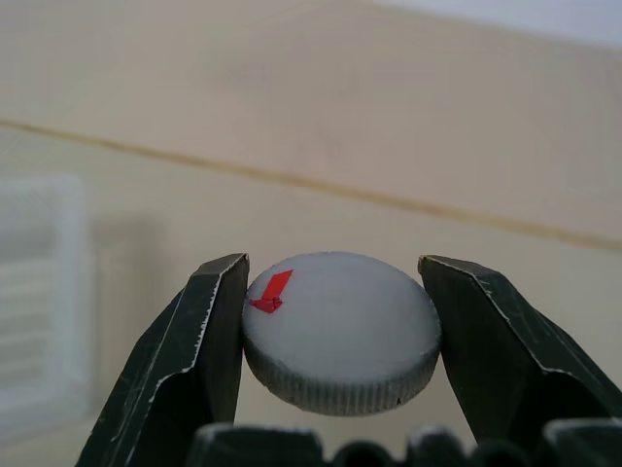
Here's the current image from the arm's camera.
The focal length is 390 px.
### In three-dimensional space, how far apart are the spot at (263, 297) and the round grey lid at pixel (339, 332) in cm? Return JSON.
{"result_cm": 2.1}

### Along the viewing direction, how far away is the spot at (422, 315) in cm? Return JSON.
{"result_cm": 8.7}

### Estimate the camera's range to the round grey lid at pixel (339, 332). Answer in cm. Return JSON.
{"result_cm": 8.1}

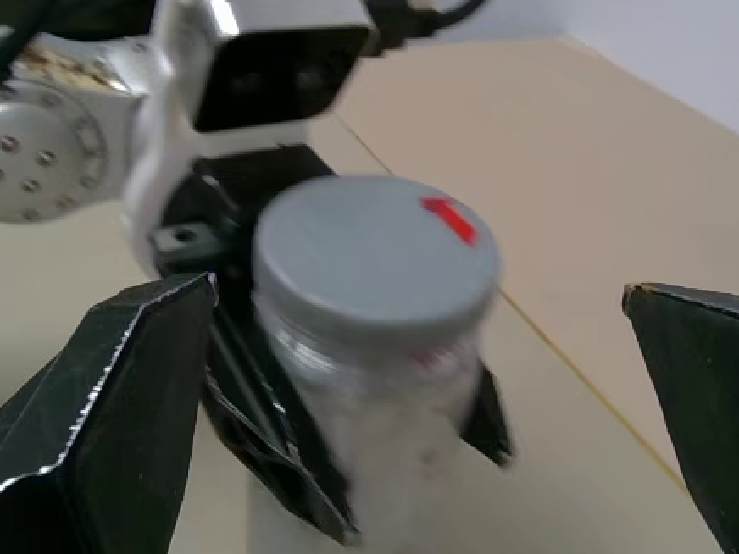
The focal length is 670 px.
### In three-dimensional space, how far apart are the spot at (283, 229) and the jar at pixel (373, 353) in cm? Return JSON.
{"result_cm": 3.4}

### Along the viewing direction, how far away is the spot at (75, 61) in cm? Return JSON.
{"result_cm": 21.1}

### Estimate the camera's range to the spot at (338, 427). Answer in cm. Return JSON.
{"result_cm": 13.1}

